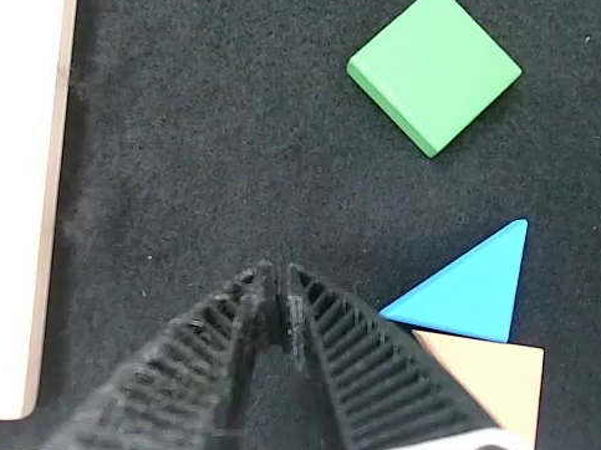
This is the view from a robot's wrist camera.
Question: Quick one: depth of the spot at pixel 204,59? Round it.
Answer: 6in

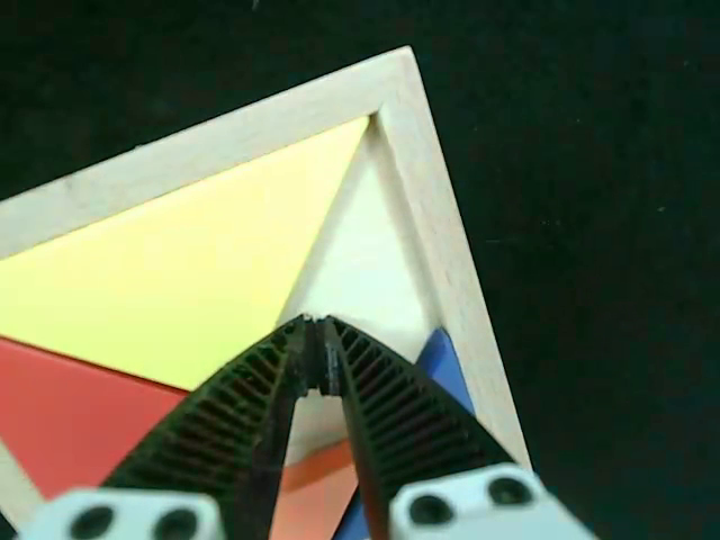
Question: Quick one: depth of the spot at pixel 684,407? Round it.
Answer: 6in

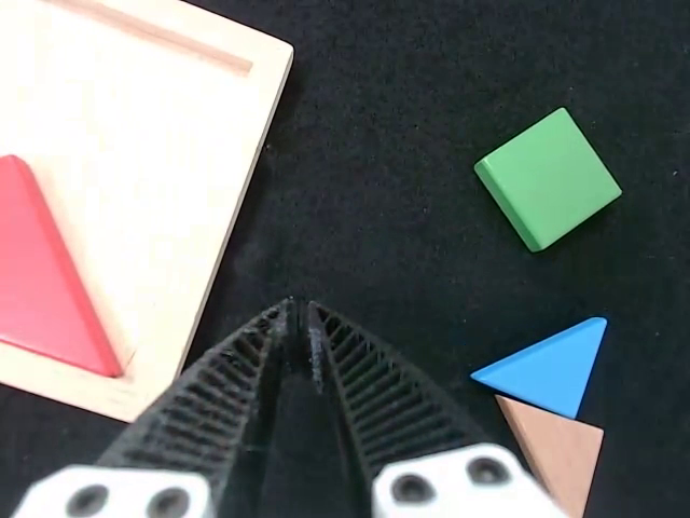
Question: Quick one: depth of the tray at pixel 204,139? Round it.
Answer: 6in

